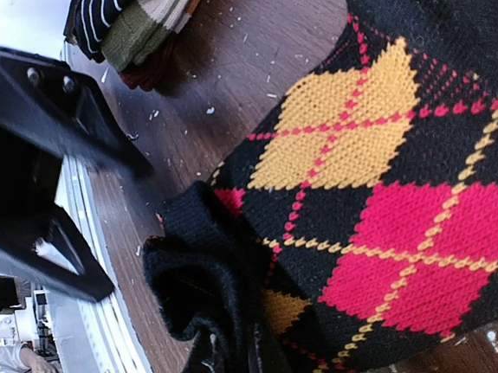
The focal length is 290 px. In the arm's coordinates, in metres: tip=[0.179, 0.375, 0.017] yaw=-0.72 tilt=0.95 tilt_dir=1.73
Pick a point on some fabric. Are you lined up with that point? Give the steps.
Fabric: at (364, 195)
Where the gripper would land if it went straight down: (237, 321)
Error right in the image ≈ 0.047 m
Error up in the image ≈ 0.042 m
Image right, in the arm's axes = (cos(yaw), sin(yaw)) = (cos(-0.72), sin(-0.72)) = (0.752, -0.659)
Image up, in the arm's axes = (-sin(yaw), cos(yaw)) = (0.659, 0.752)
Move = error right × image right + error up × image up = 0.047 × (0.752, -0.659) + 0.042 × (0.659, 0.752) = (0.063, 0.001) m
Goal = tip + move = (0.179, 0.375) + (0.063, 0.001) = (0.242, 0.376) m
Length of the move = √(0.063² + 0.001²) = 0.063 m
Lined up (within 0.02 m)? 0.063 ≥ 0.02, so no
